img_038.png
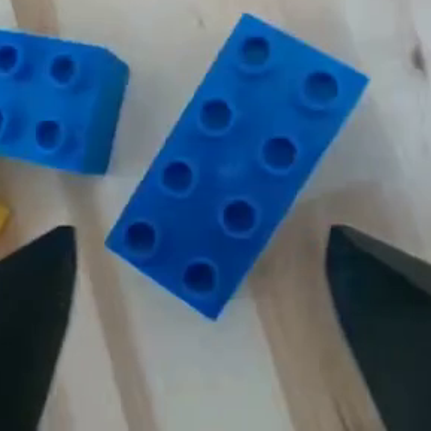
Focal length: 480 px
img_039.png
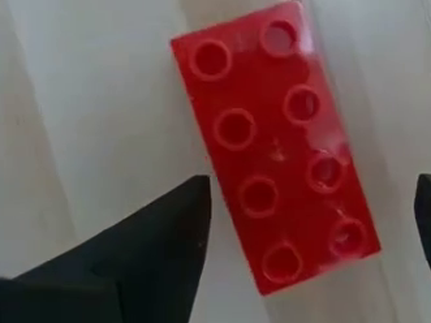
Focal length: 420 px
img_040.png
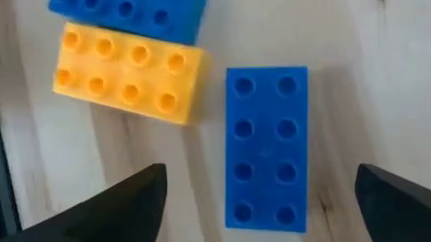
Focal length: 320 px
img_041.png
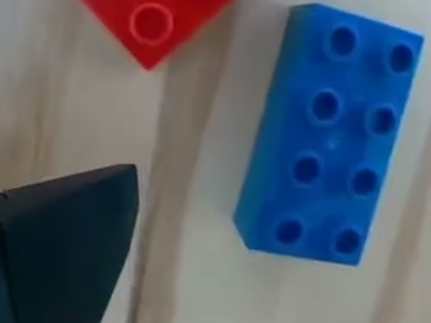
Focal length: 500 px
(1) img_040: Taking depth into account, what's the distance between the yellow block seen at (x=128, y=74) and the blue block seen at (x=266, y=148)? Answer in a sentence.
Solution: It's about 6.2 cm.
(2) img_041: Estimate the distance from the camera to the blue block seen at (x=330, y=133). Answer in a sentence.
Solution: The blue block seen at (x=330, y=133) sits about 13.0 cm away.
